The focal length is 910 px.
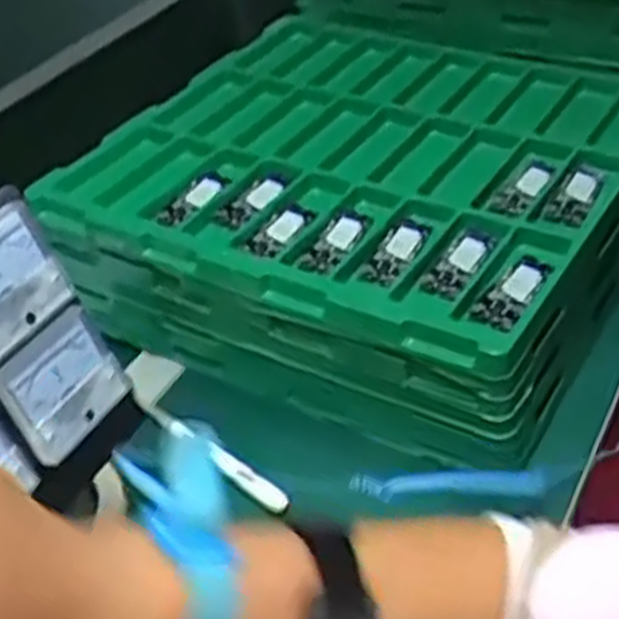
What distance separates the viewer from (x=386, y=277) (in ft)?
2.018

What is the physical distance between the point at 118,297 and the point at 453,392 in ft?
0.940

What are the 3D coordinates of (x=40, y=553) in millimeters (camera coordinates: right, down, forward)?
(-79, 72, 263)

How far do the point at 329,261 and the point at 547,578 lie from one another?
1.054ft

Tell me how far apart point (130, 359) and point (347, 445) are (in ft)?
0.689

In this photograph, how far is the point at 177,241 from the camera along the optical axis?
66.0 centimetres

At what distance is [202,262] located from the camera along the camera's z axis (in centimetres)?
62.8

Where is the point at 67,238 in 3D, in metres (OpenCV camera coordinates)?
(-0.189, -0.055, 0.711)

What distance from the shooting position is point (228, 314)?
64.0 centimetres

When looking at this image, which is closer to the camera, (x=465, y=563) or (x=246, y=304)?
(x=465, y=563)

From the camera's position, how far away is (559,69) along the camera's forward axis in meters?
0.890

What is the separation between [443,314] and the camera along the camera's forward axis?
568mm

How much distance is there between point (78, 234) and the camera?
27.60 inches

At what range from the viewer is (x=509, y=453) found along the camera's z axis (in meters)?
0.583

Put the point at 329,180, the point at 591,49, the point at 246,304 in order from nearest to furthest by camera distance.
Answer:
the point at 246,304 < the point at 329,180 < the point at 591,49

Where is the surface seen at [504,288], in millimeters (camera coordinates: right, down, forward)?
(127, -14, 590)

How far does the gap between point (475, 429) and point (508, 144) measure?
0.305 m

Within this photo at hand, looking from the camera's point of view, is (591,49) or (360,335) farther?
(591,49)

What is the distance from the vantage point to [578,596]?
337mm

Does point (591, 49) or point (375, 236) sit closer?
point (375, 236)

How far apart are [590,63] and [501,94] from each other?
8.7 cm

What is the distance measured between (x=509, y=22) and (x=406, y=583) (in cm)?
77.2

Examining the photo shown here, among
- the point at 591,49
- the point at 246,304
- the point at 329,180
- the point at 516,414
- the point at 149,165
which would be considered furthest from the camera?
the point at 591,49
